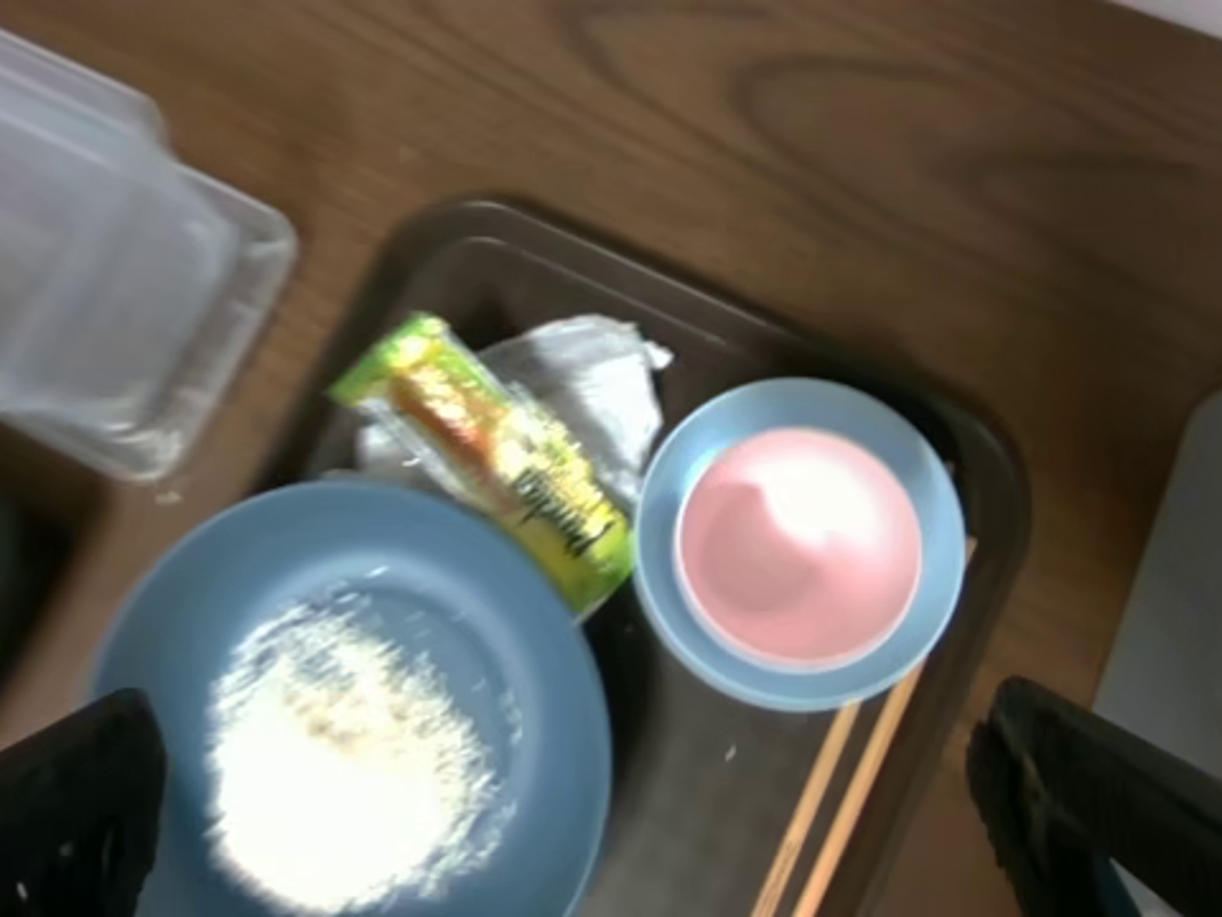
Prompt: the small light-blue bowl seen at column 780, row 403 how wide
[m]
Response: 0.118 m.

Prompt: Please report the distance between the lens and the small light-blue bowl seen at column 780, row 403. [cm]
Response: 31.1 cm.

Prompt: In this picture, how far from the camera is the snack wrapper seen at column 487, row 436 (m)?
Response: 0.332 m.

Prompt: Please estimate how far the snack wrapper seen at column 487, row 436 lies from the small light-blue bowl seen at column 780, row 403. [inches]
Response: 4.5 in.

